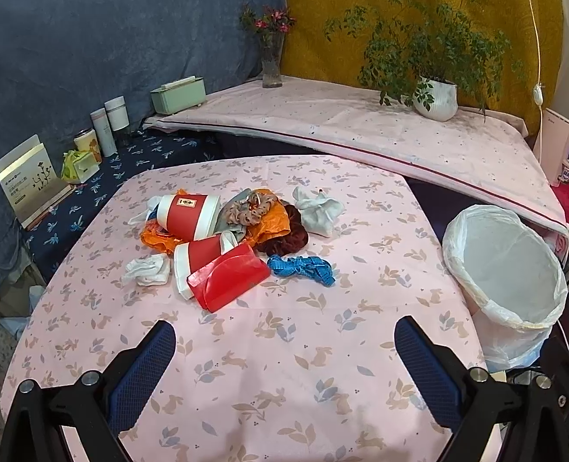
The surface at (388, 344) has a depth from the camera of 259 mm.
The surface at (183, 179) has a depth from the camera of 575 mm.
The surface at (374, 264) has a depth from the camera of 348 mm.
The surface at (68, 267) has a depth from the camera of 382 mm.
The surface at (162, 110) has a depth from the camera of 889 mm.
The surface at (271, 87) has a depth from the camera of 1138 mm.
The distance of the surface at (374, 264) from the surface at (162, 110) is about 951 mm.
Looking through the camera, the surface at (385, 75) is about 703 mm away.
